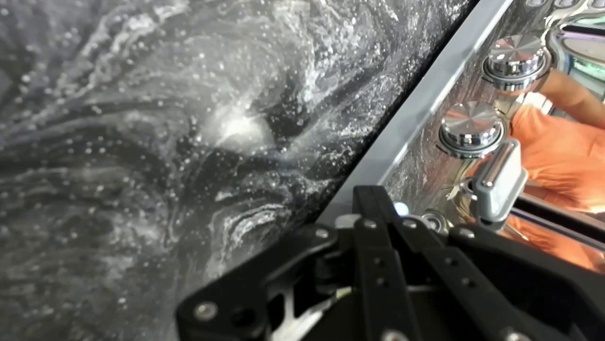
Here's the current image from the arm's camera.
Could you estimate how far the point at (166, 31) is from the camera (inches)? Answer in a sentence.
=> The point at (166, 31) appears at a camera distance of 4.4 in.
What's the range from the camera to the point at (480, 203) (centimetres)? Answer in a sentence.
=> The point at (480, 203) has a depth from the camera of 14.8 cm.
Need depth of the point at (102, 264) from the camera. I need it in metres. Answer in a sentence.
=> The range from the camera to the point at (102, 264) is 0.118 m.
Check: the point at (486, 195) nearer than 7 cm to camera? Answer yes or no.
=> No
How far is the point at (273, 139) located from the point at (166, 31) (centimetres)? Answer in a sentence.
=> The point at (273, 139) and the point at (166, 31) sit about 6.3 cm from each other.
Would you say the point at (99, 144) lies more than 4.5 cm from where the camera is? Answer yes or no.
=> Yes
